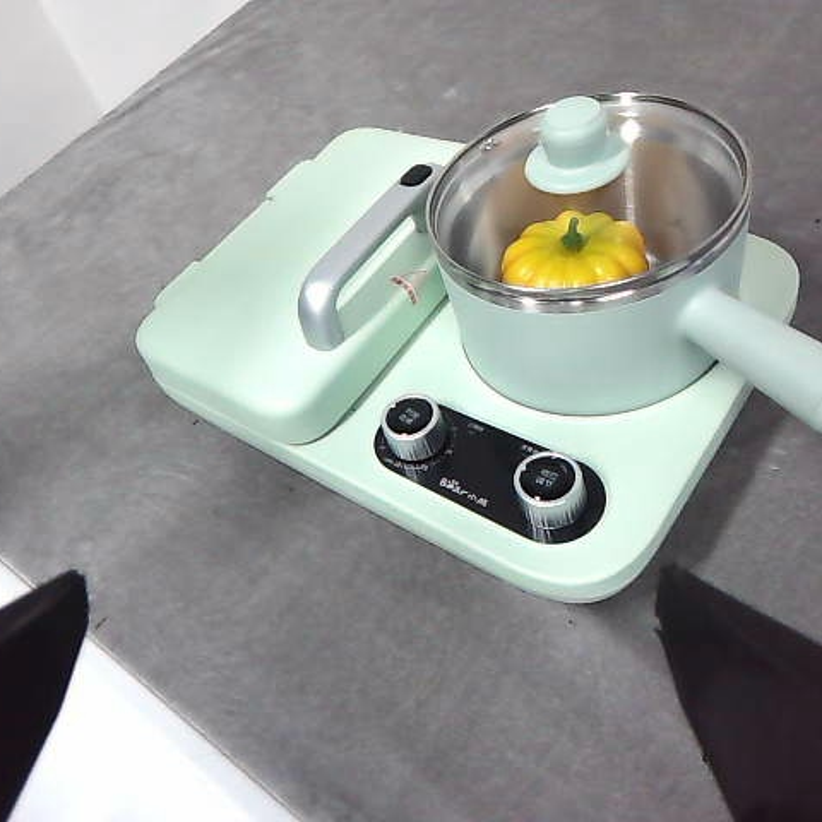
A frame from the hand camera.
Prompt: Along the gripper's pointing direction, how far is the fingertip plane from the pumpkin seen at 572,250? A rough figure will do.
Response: 32 cm forward.

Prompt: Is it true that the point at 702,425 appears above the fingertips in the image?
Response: Yes.

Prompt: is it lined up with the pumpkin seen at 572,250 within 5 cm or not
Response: no

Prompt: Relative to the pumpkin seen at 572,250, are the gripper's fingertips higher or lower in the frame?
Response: Lower.

